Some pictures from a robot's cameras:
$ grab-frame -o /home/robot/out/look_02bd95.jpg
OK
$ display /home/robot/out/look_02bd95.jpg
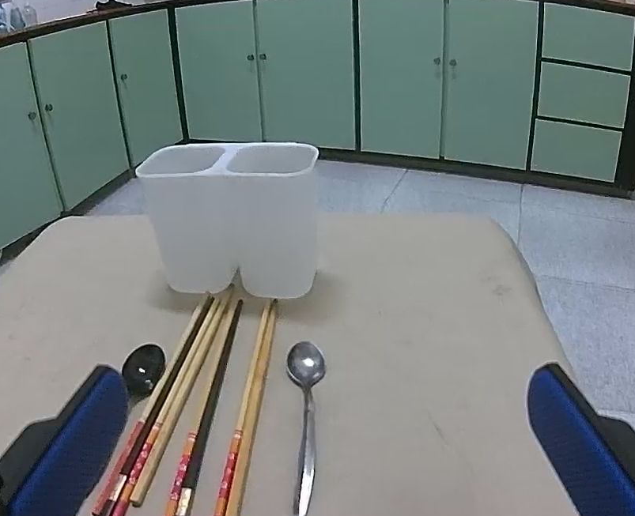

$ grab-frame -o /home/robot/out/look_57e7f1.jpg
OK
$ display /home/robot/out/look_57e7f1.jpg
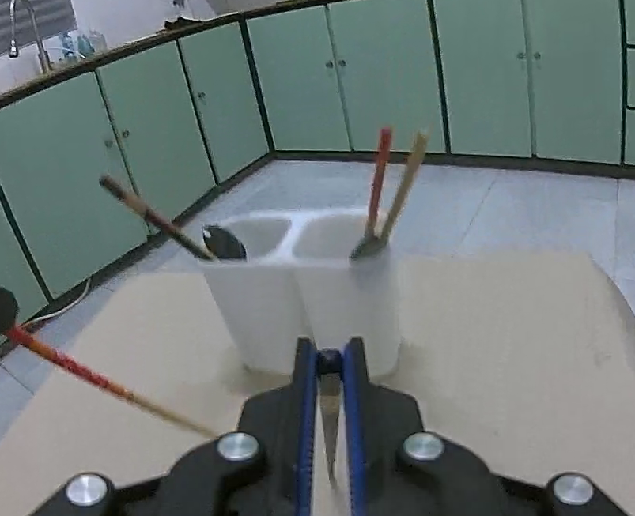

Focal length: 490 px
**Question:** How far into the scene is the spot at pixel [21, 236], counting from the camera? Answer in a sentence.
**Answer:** The photo places the spot at pixel [21, 236] at a depth of 1412 mm.

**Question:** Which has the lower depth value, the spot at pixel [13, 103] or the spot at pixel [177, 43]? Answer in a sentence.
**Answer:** The spot at pixel [13, 103] and the spot at pixel [177, 43] differ in depth, and the closer of them is the spot at pixel [13, 103].

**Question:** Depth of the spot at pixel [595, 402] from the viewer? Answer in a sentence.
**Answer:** The camera is separated from the spot at pixel [595, 402] by 315 mm.

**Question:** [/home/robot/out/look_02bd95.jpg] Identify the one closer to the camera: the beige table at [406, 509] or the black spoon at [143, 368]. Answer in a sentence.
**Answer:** Of the black spoon at [143, 368] and the beige table at [406, 509], the one nearer the lens is the beige table.

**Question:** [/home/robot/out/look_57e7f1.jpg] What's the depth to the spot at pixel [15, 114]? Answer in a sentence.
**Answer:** In camera coordinates, the spot at pixel [15, 114] has a depth of 1307 mm.

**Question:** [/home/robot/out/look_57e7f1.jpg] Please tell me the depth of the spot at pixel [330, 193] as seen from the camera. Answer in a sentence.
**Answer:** The distance between the lens and the spot at pixel [330, 193] is 1988 mm.

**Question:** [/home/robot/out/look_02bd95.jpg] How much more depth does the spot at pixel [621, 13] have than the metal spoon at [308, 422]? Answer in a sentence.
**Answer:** The depth of the spot at pixel [621, 13] exceeds that of the metal spoon at [308, 422] by 1032 mm.

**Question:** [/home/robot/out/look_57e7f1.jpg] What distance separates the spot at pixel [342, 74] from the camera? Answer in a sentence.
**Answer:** The z-distance from the camera to the spot at pixel [342, 74] is 2026 mm.

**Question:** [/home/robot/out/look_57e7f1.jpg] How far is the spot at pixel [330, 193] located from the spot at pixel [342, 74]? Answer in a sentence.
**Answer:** Taking depth into account, the spot at pixel [330, 193] and the spot at pixel [342, 74] are 542 mm apart.

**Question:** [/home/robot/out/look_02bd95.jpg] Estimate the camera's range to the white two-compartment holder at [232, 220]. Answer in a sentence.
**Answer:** The distance from the camera to the white two-compartment holder at [232, 220] is 401 mm.

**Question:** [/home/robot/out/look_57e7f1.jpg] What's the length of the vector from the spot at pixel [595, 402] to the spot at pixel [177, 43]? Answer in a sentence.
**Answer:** The real-world distance between the spot at pixel [595, 402] and the spot at pixel [177, 43] is approximately 1982 mm.

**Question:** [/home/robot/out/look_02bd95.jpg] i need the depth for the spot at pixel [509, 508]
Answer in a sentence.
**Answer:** The range from the camera to the spot at pixel [509, 508] is 242 mm.

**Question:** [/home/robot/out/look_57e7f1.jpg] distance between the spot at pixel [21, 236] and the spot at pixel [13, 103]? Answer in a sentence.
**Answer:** The Euclidean distance from the spot at pixel [21, 236] to the spot at pixel [13, 103] measures 442 mm.

